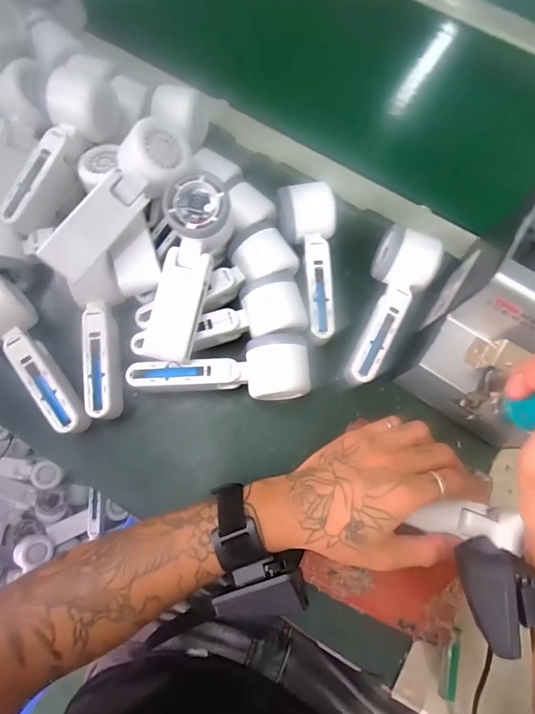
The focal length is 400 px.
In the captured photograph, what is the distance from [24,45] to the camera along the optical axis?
1.380ft

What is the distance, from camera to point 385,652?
13.62 inches

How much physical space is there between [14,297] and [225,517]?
0.913 feet

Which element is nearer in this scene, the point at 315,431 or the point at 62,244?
the point at 62,244

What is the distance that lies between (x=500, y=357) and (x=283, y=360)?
179 millimetres

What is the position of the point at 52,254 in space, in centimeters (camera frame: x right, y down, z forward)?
(-17.5, -8.3, 32.6)

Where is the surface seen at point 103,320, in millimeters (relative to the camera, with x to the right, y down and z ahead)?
(-153, -34, 372)

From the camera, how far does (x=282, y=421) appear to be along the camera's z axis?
402 mm

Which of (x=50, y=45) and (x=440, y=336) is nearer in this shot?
(x=440, y=336)

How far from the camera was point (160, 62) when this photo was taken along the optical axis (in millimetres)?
714

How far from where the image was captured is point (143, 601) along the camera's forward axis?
0.292 metres

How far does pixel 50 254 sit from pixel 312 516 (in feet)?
0.961

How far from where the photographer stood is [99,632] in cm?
28.6

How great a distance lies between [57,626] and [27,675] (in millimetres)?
33

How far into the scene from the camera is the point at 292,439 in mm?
404

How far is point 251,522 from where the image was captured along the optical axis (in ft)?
0.984

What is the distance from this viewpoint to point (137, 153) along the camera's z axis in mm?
351

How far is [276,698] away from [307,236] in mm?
473

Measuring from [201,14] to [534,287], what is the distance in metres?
0.731

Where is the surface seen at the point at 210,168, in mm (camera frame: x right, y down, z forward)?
(-57, -189, 401)

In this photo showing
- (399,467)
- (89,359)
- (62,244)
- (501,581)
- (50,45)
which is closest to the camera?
(501,581)

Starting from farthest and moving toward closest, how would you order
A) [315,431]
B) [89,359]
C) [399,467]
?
[315,431] > [89,359] > [399,467]

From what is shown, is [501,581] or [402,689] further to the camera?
[402,689]
